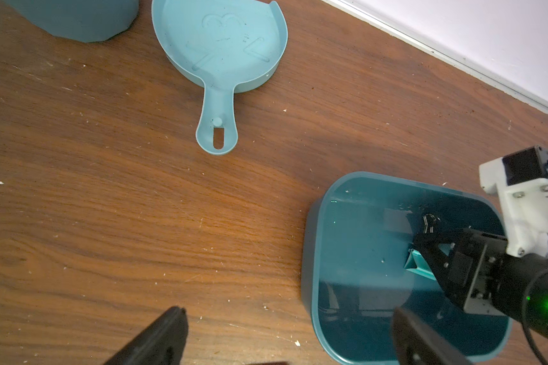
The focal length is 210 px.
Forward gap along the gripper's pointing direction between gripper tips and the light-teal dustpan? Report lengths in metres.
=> 0.241
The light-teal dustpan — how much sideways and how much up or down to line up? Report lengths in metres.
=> left: 0.077; up: 0.126
